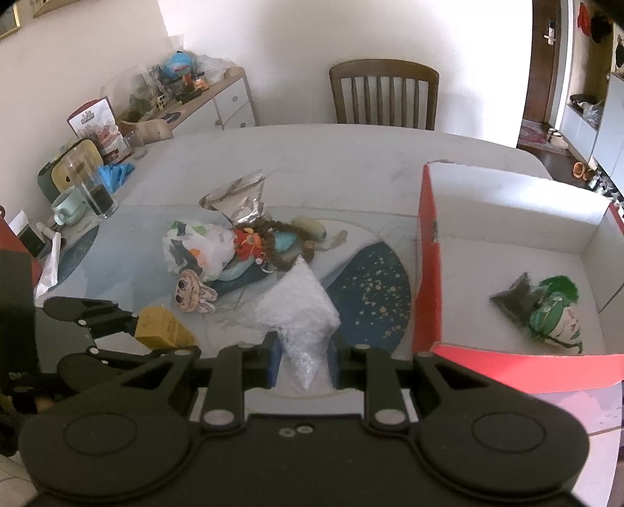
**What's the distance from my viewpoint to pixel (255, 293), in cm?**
34.1 cm

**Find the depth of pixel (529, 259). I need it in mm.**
309 mm

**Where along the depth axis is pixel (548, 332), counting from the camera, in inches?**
8.2 in

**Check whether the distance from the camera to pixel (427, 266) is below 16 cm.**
No

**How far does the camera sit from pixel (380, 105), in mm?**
1086 mm

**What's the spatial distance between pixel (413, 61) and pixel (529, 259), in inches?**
39.9 in

